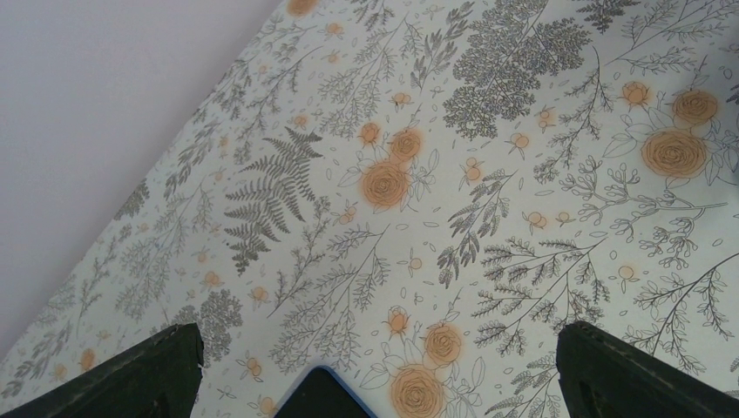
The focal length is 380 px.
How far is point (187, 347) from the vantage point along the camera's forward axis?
88 mm

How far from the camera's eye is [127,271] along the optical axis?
1.338 feet

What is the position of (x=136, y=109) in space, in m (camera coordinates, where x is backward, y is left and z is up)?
(-0.408, 0.256, 0.108)

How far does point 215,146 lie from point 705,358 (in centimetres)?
45.7

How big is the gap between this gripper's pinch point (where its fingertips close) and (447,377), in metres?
0.21

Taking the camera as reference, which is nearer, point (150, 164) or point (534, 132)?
point (534, 132)

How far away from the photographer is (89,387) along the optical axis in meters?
0.06

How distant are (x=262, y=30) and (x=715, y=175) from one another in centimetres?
46.2

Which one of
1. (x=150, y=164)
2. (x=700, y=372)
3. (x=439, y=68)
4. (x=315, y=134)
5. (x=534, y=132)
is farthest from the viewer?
(x=150, y=164)

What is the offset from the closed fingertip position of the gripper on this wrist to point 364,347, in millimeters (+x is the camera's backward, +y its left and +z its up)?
(-207, 7, -78)

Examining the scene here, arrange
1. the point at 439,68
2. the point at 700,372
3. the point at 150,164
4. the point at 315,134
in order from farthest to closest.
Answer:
the point at 150,164
the point at 315,134
the point at 439,68
the point at 700,372

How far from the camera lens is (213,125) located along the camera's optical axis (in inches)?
17.05

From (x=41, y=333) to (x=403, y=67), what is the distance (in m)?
0.49

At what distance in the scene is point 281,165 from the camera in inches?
15.11

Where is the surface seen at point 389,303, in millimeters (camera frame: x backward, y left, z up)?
(-306, -15, -77)

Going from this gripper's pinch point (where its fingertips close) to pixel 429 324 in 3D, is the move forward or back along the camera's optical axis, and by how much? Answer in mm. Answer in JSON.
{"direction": "forward", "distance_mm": 196}

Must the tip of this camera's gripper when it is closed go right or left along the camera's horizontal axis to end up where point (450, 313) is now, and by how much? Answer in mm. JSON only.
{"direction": "right", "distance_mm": 59}

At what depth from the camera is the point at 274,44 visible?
442 millimetres

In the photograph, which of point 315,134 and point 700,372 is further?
point 315,134

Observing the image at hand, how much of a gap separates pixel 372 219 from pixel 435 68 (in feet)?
0.52

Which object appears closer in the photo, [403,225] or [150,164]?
[403,225]

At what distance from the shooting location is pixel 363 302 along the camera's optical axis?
0.31m

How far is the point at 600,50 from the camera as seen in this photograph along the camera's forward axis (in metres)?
0.31

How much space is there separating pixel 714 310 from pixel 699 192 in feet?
0.26

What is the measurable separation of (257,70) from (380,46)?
15.0 cm

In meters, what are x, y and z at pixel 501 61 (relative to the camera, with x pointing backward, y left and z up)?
(-0.340, -0.118, 0.133)

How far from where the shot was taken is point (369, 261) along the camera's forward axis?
1.058 ft
